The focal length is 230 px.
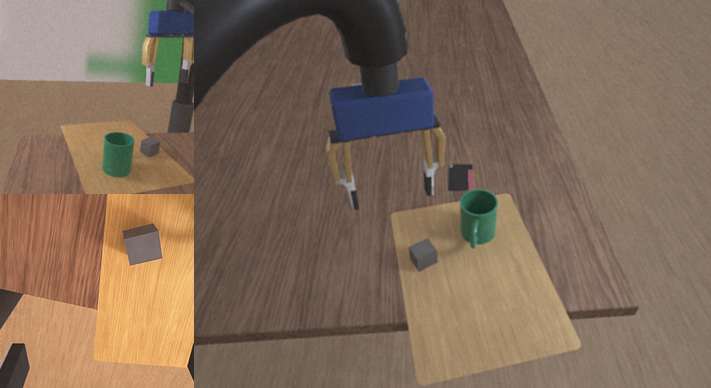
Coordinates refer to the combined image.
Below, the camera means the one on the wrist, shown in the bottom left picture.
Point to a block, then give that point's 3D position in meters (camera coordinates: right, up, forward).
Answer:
[143, 244], at (0.051, 0.051, 0.251)

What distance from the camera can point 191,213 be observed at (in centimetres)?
26.6

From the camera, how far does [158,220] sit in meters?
0.272

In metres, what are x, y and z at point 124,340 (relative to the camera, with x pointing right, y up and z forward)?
(0.044, -0.079, 0.364)

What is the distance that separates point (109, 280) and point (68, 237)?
0.257 ft

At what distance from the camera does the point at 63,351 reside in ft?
5.210

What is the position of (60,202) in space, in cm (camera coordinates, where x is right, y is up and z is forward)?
(-4.3, 10.2, 26.8)

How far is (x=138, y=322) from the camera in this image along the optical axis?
1.132ft

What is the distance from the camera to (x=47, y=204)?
0.270 meters

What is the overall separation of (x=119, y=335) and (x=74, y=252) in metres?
0.150

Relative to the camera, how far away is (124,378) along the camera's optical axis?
169.0cm

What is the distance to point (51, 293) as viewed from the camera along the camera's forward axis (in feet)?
1.077

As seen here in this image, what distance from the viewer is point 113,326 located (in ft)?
1.151

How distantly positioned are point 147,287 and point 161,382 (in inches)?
63.00
